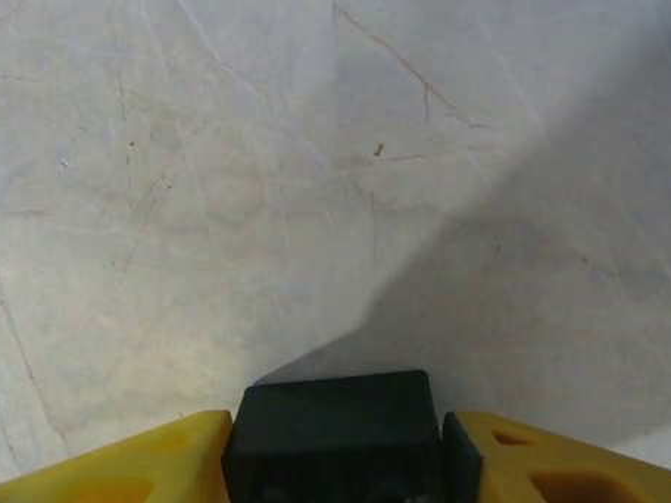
The segment joining point 645,9 and the black brick at 336,461 has a length of 7.7 centimeters.
The estimated distance from point 118,122 to point 11,97 is 1.7 centimeters.
From point 499,137 to point 340,336 it is 4.1 centimeters.
The estimated depth of point 11,97 from the camera is 8.8 centimeters.
Taking depth into account, point 122,216 and point 190,193 are 1.2 centimeters apart.
The estimated depth of point 499,137 from the camera is 8.6 centimeters.
The z-distance from the camera to the black brick at 336,461 is 8.2 centimeters.
Along the camera's viewing axis, point 118,122 is 8.8 centimeters out.
